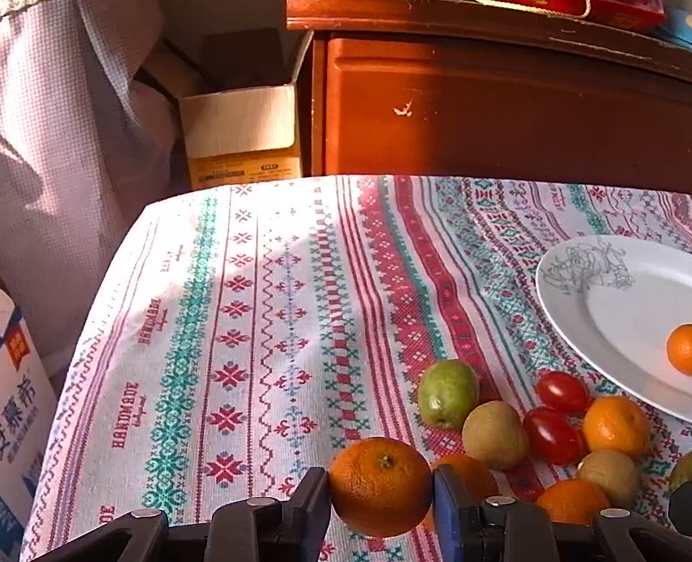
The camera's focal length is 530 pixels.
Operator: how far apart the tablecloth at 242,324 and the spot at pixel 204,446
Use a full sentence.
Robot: Going straight from the tablecloth at 242,324 to the spot at pixel 204,446 covers 0.088 m.
